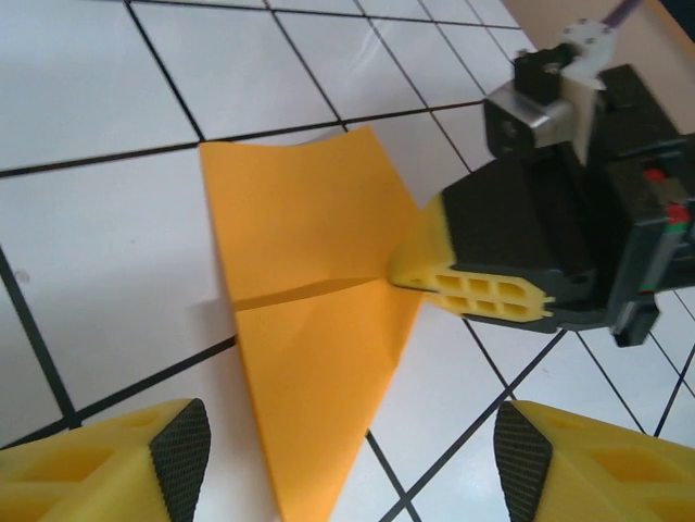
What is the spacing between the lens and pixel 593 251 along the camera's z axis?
14.6cm

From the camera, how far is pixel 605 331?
1.117 feet

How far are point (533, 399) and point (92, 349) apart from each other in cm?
24.2

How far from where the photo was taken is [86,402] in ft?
0.493

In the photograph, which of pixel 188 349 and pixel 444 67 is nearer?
pixel 188 349

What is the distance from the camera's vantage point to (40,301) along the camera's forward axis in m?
0.156

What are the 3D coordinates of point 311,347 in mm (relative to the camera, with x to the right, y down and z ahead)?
(-16, 39, 198)

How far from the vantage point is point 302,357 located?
0.194m

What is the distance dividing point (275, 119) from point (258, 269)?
0.335 feet

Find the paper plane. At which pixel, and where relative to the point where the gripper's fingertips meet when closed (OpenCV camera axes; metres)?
(315,294), offset (-0.016, -0.019, 0.117)

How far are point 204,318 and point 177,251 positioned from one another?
0.033 meters

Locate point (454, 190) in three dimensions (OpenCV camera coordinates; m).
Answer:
(0.041, -0.027, 0.161)

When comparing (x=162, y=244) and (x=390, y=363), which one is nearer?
(x=162, y=244)

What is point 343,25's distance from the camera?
1.116 ft

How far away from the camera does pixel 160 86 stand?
0.738 ft

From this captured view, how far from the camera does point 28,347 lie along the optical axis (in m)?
0.149

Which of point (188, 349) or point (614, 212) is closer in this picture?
point (614, 212)

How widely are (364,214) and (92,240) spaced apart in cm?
14.3
